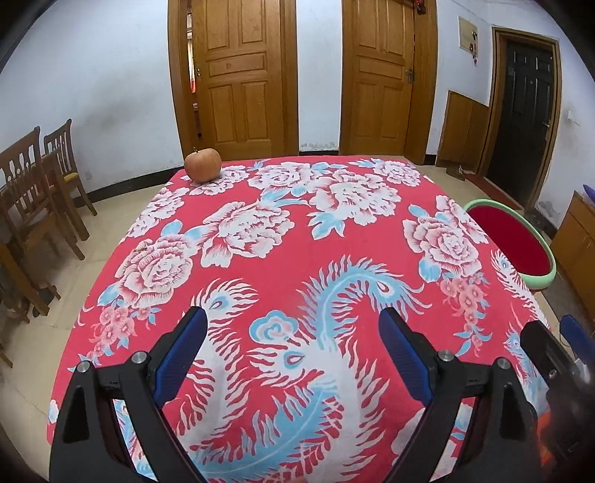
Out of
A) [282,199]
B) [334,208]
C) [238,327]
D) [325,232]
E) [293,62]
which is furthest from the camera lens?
[293,62]

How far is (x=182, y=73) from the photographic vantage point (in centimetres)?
122.5

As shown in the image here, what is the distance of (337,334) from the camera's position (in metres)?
0.167

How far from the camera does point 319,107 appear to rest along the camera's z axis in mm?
1591

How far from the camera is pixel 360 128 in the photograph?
6.419 feet

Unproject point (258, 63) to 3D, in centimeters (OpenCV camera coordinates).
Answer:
(-30.5, -153.2, 144.8)

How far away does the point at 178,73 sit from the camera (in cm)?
119.2

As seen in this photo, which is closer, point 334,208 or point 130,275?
point 130,275

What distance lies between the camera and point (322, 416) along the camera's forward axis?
0.386 ft

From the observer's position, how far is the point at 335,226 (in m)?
0.276

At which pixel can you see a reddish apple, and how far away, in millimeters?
[203,165], 364 millimeters

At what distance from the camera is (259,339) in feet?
0.543

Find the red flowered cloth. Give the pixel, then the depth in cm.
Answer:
(298, 242), 25.5 cm

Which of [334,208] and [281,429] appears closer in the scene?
[281,429]

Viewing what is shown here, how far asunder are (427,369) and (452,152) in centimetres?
276.5

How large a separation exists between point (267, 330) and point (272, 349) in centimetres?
1.7

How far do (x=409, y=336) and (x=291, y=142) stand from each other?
192.2 cm

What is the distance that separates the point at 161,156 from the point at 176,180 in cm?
161.8

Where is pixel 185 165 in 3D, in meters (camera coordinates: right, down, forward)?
(-0.200, -0.147, 0.364)
